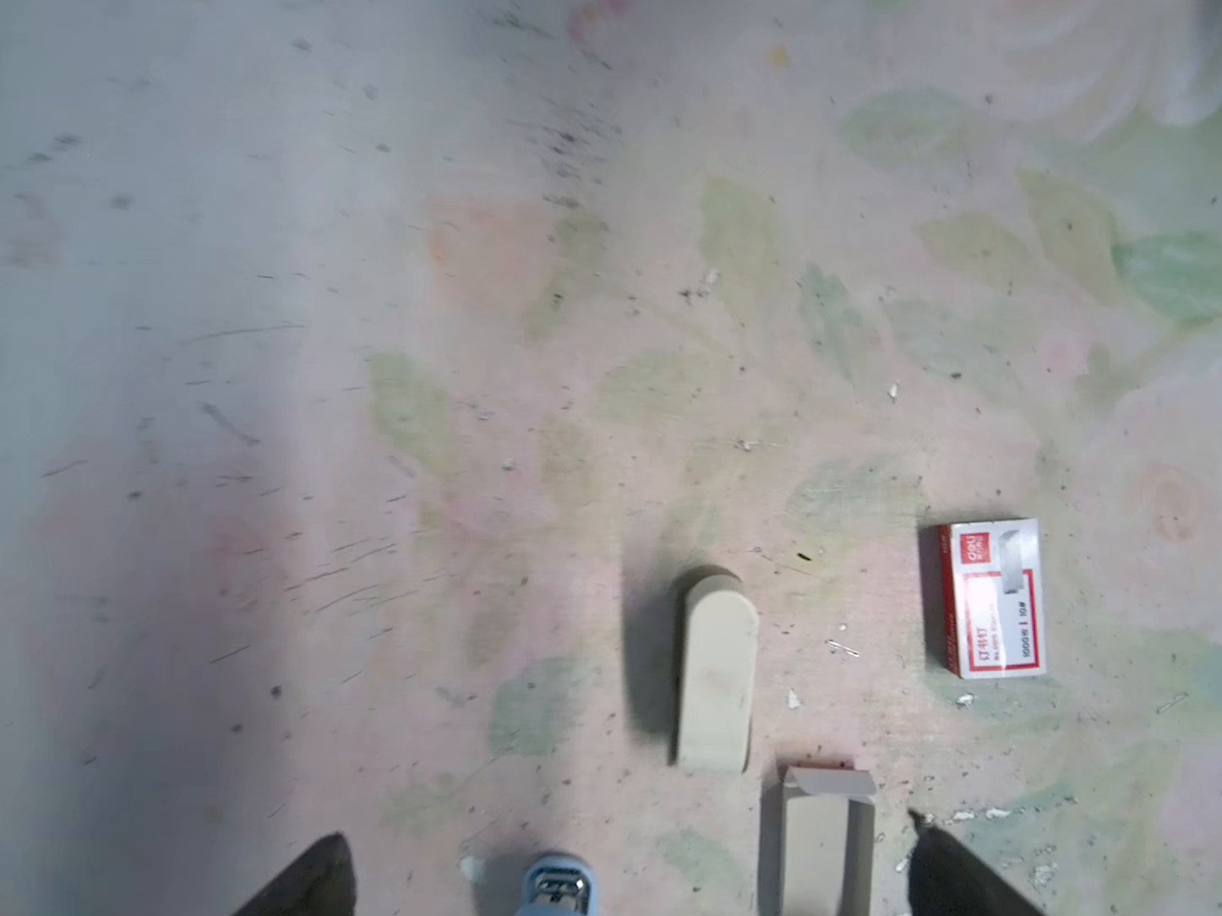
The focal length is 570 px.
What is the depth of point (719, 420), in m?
0.214
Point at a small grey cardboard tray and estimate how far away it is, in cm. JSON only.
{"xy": [826, 867], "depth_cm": 21.3}
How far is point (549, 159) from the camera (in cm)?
21.5
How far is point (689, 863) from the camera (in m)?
0.217
